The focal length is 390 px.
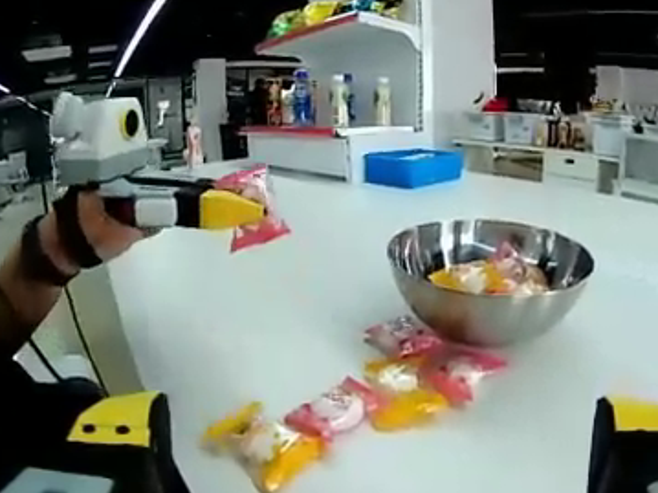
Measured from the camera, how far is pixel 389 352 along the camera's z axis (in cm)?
34.3

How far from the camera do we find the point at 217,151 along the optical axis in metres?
7.426

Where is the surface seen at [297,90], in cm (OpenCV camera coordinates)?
(-12.2, -56.3, 132.6)

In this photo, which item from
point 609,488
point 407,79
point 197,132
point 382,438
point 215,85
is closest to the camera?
point 609,488

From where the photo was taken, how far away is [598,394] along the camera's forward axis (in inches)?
9.72

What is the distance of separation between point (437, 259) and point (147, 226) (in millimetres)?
293

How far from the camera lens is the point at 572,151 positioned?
2062 mm

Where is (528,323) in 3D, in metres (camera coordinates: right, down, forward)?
(0.154, 0.063, 0.269)

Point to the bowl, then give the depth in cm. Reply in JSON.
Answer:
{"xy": [486, 275], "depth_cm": 35.0}

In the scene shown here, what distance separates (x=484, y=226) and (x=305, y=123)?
106.7 cm

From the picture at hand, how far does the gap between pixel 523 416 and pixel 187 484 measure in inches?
9.67

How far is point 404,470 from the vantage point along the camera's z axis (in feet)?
0.724

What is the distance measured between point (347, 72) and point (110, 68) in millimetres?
6448

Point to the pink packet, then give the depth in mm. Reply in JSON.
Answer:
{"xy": [255, 217], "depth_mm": 281}

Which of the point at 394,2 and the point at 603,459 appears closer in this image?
the point at 603,459

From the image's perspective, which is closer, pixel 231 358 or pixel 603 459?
pixel 603 459

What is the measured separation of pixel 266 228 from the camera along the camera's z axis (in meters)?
0.293

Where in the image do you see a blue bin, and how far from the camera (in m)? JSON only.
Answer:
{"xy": [413, 169], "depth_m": 1.045}

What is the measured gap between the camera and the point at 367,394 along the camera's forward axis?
277mm

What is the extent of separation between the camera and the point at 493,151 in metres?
2.708
